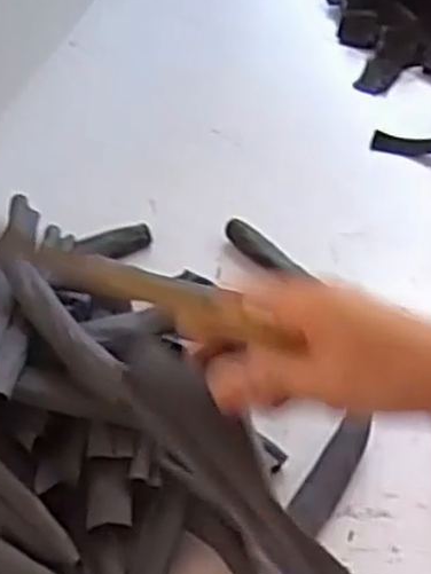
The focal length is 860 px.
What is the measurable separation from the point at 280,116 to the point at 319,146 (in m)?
0.066

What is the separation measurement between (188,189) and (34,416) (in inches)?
17.23

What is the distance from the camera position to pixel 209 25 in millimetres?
1144

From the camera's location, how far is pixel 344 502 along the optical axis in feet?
2.330

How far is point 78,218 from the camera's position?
107.0 cm

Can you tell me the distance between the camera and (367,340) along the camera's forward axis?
1.356 feet

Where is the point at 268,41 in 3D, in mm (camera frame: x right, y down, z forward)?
(72, -327, 1145)

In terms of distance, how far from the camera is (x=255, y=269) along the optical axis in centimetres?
86.8

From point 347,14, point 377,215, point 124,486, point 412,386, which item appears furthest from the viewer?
point 347,14

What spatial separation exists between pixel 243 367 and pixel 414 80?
0.741 meters

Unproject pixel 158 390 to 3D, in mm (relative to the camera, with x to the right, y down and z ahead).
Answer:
(-29, 53, 442)

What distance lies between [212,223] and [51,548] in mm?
478

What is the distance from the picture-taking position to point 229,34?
114.0 centimetres

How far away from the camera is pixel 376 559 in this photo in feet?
2.190

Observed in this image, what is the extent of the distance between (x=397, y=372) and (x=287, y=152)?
0.671 metres

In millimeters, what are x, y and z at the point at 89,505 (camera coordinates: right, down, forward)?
(-94, 164, 652)

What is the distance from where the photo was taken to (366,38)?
3.630 feet

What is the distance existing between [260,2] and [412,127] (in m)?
0.323

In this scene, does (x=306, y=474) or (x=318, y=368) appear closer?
(x=318, y=368)

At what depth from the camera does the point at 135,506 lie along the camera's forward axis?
660 mm

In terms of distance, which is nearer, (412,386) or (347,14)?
(412,386)

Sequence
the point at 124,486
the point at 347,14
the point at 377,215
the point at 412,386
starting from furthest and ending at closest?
the point at 347,14, the point at 377,215, the point at 124,486, the point at 412,386

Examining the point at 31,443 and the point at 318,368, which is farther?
the point at 31,443
